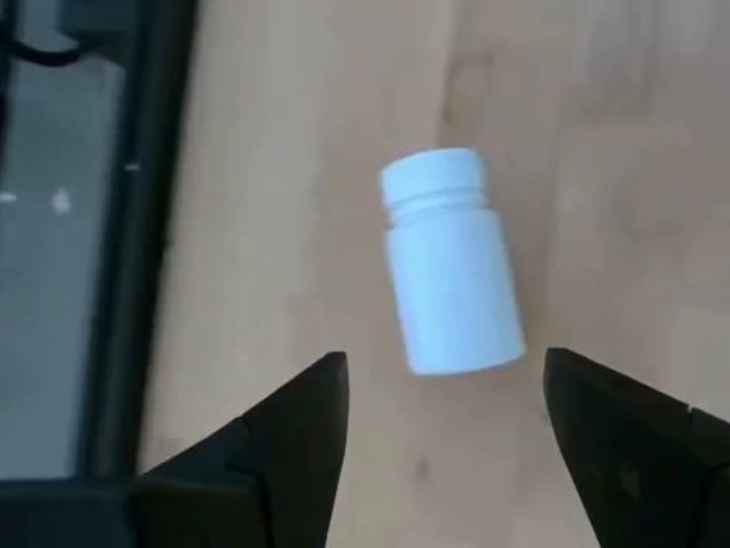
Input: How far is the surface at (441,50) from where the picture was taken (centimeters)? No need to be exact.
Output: around 19 centimeters
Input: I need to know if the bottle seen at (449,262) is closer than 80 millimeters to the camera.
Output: no
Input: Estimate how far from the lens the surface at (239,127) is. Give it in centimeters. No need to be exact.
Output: around 21 centimeters
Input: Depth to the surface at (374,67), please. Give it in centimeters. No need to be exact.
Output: around 20 centimeters
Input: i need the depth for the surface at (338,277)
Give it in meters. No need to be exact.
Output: around 0.20 meters
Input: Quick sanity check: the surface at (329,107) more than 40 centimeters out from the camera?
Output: no
